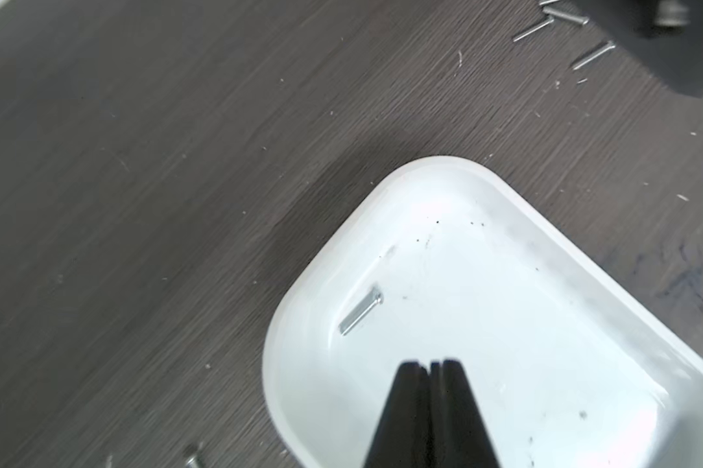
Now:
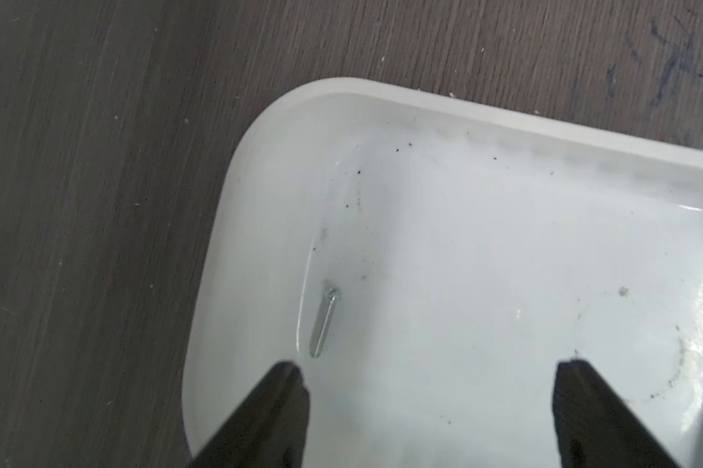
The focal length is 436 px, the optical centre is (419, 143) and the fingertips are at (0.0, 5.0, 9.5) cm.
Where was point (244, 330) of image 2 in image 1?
[318, 289]
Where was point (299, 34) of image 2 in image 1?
[441, 104]
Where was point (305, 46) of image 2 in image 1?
[441, 114]
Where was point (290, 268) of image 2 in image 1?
[358, 260]
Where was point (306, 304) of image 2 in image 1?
[355, 293]
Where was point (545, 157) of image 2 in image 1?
[573, 288]
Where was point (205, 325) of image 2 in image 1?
[310, 273]
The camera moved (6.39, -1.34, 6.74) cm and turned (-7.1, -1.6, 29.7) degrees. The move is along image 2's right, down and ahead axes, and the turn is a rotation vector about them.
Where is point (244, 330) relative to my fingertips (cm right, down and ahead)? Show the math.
In image 1: (318, 289)
Lens distortion: small
Corrected for the turn = (318, 289) rotated by (7.1, 1.6, -29.7) degrees = (402, 259)
Shift in x = 402 - 244 = 158 px
Pixels from centre = 402 - 419 = -17 px
Depth = (focal length * move right - pixels from centre * move ahead) / shift = (436 * 6.39 - (-17) * 6.74) / 158 = (2786.04 - (-114.58)) / 158 = 2900.62 / 158 = 18.4 cm
Right of the camera: about -7.4 cm
Down from the camera: about 7.4 cm
From the fingertips = (right, down, depth) - fingertips = (-7.4, 7.4, 18.4) - (0.0, 5.0, 9.5) = (-7.4, 2.4, 8.9) cm
Would closing now pinch that exact spot? no
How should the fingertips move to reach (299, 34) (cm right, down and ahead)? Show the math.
In image 1: (441, 104)
Lens distortion: small
Corrected for the turn = (441, 104) rotated by (7.1, 1.6, -29.7) degrees = (417, 42)
Shift in x = 417 - 299 = 118 px
Pixels from centre = 417 - 419 = -2 px
Depth = (focal length * move right - pixels from centre * move ahead) / shift = (436 * 6.39 - (-2) * 6.74) / 118 = (2786.04 - (-13.48)) / 118 = 2799.52 / 118 = 23.7 cm
Right of the camera: about -6.5 cm
Down from the camera: about -5.5 cm
From the fingertips = (right, down, depth) - fingertips = (-6.5, -5.5, 23.7) - (0.0, 5.0, 9.5) = (-6.5, -10.5, 14.2) cm
Would closing now pinch that exact spot? no
